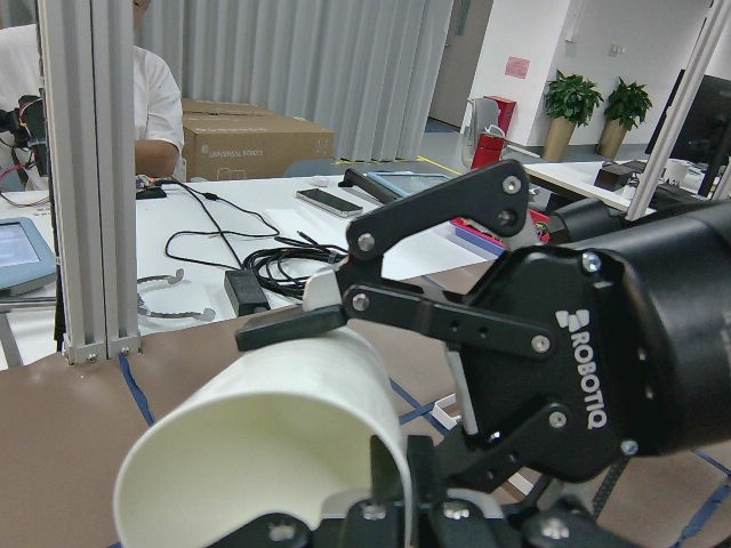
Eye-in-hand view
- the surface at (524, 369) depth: 0.17 m.
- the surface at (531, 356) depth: 0.17 m.
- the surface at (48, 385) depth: 0.50 m.
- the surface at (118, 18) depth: 0.41 m.
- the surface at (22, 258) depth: 0.77 m.
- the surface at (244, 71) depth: 3.60 m.
